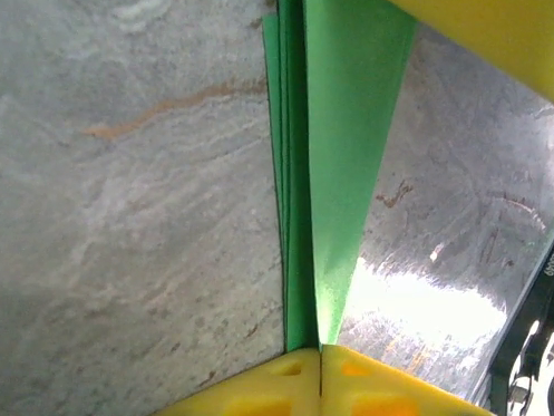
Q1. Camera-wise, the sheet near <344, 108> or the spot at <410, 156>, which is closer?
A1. The sheet near <344, 108>.

